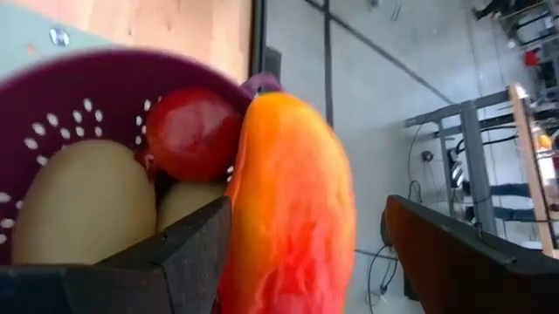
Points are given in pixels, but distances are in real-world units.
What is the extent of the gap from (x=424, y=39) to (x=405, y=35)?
455mm

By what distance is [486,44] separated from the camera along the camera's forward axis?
16.028ft

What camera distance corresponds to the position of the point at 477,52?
4476 mm

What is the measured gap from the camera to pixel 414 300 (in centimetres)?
215.0

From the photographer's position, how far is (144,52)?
125mm

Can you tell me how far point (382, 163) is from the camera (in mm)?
2198

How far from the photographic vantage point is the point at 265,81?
160 millimetres

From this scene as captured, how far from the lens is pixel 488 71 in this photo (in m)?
4.69

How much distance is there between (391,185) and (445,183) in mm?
875

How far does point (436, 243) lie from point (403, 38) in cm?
330.9

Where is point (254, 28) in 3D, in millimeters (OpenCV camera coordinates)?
(-44, -215, 459)

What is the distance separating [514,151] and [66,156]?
3036 millimetres

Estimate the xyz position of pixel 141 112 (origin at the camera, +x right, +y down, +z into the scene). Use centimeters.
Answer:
(-7.5, -2.5, 15.2)

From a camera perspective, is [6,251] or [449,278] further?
[6,251]

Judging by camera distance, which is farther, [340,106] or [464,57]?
[464,57]

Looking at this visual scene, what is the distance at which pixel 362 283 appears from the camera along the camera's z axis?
1811 millimetres

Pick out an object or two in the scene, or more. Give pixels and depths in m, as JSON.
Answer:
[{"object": "dark red ball", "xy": [189, 132], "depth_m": 0.129}]
